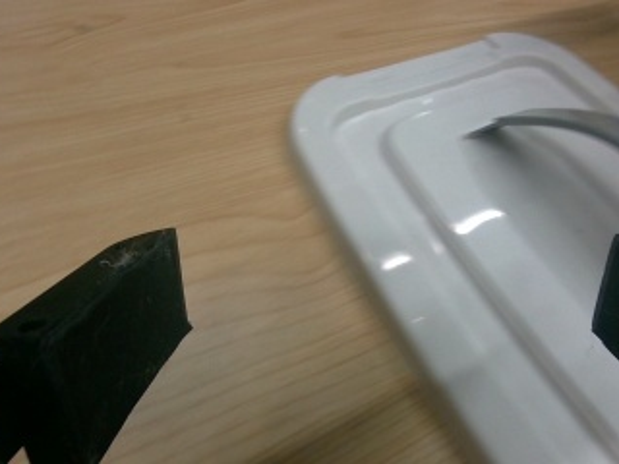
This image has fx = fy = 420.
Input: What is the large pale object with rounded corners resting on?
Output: It is resting on a surface with a light wood grain.
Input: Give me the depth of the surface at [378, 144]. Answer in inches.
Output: 7.6
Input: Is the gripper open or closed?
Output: It is open.
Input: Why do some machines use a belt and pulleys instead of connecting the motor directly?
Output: A belt and pulleys can carry power to another shaft and change its speed or turning force.
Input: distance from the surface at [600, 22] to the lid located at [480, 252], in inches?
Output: 8.4
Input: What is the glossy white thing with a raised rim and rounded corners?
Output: It looks like a plastic lid or a shallow tray.
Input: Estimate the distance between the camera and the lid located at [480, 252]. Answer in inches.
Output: 6.4
